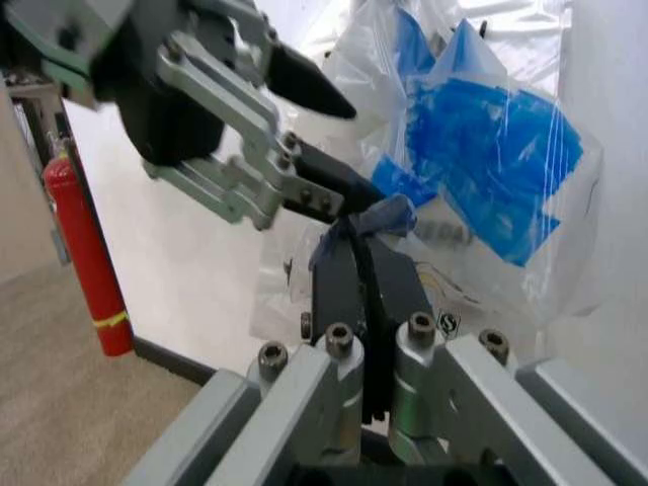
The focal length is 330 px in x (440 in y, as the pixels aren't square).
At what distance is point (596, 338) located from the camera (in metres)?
0.359

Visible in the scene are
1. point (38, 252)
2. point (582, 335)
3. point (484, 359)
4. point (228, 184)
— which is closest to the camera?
point (484, 359)

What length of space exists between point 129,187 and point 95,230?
0.229 m

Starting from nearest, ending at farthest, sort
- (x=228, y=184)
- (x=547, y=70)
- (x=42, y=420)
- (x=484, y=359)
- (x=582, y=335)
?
1. (x=484, y=359)
2. (x=228, y=184)
3. (x=547, y=70)
4. (x=582, y=335)
5. (x=42, y=420)

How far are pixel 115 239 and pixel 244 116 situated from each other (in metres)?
0.846

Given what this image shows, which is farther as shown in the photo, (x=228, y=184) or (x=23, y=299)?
(x=23, y=299)

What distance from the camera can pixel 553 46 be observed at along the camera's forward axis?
0.290 m

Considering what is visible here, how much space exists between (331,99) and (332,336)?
0.167 metres

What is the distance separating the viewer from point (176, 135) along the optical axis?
124mm

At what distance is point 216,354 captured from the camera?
0.733m

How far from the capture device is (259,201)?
0.127 metres

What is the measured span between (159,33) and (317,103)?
0.369ft

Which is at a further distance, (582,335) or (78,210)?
(78,210)

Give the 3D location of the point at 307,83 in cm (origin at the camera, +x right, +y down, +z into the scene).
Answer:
(-0.9, -7.9, 21.4)

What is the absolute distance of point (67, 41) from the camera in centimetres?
11.4

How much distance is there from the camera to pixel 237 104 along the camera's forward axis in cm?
11.7

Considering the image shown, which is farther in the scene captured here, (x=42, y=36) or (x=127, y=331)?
(x=127, y=331)

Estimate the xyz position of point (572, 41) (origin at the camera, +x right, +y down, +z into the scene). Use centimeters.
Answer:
(23.2, -14.2, 30.0)

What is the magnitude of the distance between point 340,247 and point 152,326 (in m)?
0.862

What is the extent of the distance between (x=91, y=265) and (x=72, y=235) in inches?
2.88

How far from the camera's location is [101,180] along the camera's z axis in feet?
2.498

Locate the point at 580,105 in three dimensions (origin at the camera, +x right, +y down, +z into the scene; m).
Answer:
(0.248, -0.100, 0.312)

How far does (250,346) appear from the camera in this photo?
66.4 centimetres
